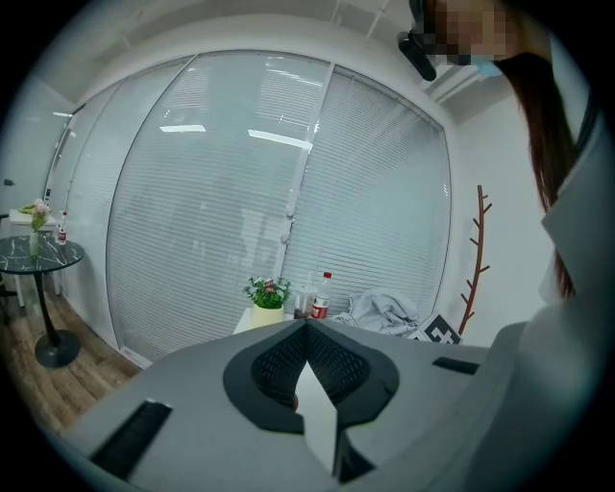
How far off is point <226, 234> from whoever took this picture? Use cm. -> 57.3 centimetres
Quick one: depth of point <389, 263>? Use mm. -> 712 millimetres
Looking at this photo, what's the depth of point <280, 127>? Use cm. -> 58.2 centimetres
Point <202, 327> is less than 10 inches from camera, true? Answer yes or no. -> no
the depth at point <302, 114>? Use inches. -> 23.4 inches
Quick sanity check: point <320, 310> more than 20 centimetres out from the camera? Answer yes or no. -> yes
